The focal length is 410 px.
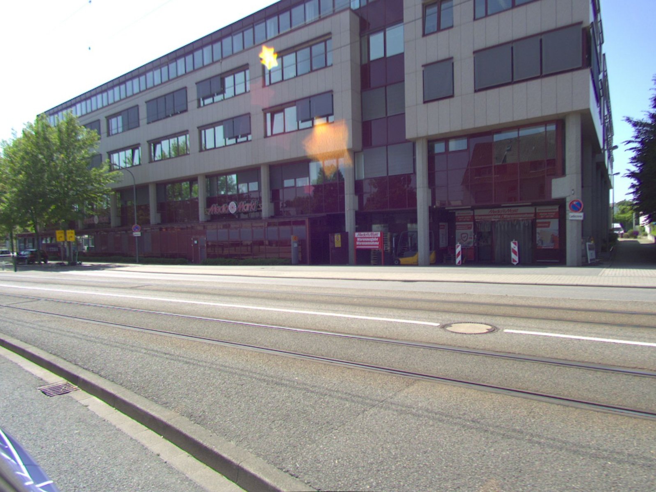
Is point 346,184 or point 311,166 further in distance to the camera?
point 311,166

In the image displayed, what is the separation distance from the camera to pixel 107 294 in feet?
38.6

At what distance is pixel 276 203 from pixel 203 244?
22.7 ft

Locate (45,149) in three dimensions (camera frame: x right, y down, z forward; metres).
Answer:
(-22.83, -7.56, 33.49)

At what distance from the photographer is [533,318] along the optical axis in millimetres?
6239

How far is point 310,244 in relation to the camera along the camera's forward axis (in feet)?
87.8

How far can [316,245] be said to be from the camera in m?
27.2

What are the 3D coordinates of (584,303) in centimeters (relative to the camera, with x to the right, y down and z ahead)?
(458, 99, 724)

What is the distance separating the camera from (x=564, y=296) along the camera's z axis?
8905mm

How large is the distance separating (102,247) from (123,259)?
15.6 feet

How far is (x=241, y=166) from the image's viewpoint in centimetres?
3101

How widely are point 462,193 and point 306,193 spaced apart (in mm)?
11048

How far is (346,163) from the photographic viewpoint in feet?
84.8

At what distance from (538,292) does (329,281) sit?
7.45m

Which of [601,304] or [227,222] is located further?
[227,222]

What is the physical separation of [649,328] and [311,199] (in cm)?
2442

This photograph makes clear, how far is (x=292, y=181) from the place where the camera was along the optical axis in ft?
108

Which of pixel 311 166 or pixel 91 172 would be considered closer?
pixel 311 166

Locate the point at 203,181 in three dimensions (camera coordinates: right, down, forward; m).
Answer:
(-10.49, -5.27, 34.80)

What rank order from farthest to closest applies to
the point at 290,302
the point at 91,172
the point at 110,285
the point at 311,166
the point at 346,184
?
the point at 91,172 > the point at 311,166 > the point at 346,184 > the point at 110,285 > the point at 290,302

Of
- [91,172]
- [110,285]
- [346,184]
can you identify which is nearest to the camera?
[110,285]

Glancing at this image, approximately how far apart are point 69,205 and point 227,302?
98.8ft

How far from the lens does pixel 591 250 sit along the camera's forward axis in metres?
19.8
